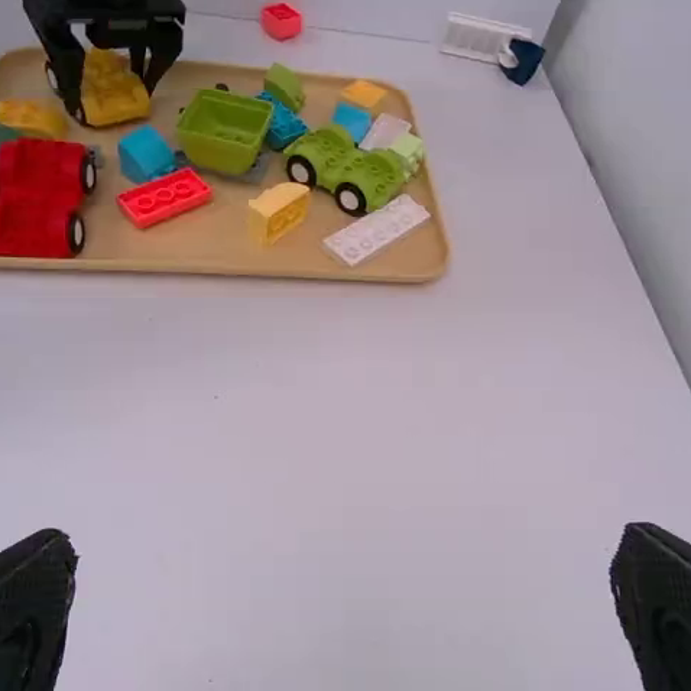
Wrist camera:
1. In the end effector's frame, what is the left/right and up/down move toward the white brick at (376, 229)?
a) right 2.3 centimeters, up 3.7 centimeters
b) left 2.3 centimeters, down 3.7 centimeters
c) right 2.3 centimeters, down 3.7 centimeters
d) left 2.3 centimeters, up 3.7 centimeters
c) right 2.3 centimeters, down 3.7 centimeters
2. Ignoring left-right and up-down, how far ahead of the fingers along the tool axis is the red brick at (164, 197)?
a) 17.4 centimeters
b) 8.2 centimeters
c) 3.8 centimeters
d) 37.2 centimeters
d) 37.2 centimeters
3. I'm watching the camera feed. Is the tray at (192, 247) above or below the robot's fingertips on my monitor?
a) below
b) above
b) above
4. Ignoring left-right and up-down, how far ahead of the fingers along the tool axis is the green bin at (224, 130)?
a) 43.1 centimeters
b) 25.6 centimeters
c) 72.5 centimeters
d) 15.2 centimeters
a) 43.1 centimeters
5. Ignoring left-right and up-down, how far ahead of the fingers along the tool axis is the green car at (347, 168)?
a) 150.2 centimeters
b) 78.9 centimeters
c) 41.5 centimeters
c) 41.5 centimeters
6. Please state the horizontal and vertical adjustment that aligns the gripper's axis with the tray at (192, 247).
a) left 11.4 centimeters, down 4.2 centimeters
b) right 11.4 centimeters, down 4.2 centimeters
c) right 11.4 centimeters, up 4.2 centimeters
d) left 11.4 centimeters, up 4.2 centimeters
a) left 11.4 centimeters, down 4.2 centimeters
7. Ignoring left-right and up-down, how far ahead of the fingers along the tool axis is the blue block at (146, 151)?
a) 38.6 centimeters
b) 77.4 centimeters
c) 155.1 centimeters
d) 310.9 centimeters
a) 38.6 centimeters
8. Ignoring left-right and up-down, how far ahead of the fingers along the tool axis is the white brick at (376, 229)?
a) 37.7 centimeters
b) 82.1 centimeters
a) 37.7 centimeters
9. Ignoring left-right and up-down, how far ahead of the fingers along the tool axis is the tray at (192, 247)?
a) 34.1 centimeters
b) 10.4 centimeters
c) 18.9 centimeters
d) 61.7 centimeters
a) 34.1 centimeters
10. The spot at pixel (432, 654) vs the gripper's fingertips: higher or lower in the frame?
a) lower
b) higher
a) lower
